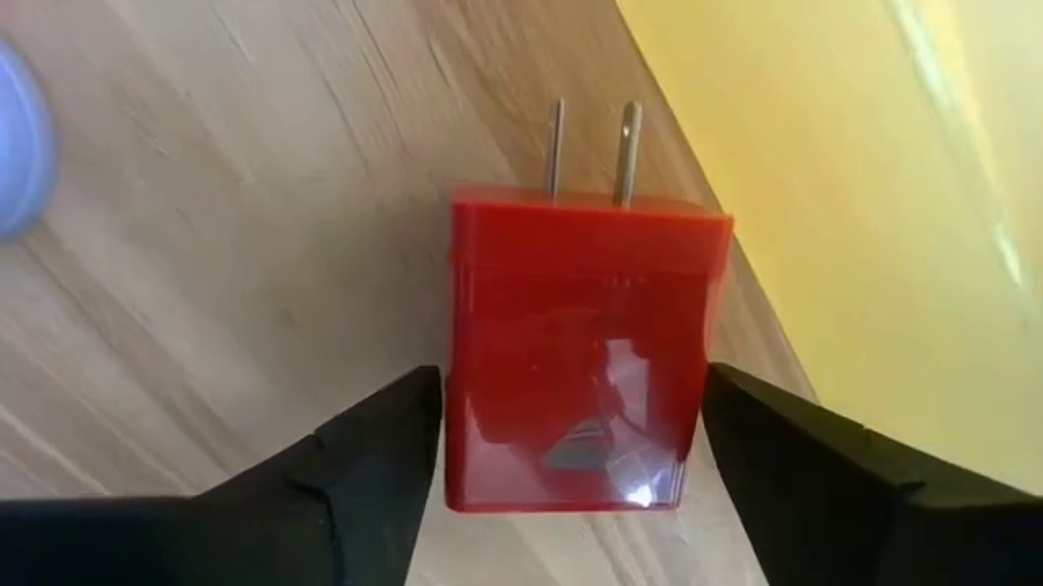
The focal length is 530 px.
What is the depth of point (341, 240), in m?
0.10
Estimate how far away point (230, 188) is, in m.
0.10
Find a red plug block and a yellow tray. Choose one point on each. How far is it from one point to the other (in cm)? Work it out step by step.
Red plug block: pixel (582, 352), depth ≈ 8.4 cm
Yellow tray: pixel (882, 194), depth ≈ 11.5 cm
Offset across the image ≈ 7.6 cm
Depth offset = 11.5 - 8.4 = 3.1 cm
Distance = √(offset across the image² + depth offset²) = √(7.6² + 3.1²) = 8.2 cm
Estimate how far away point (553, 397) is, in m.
0.09
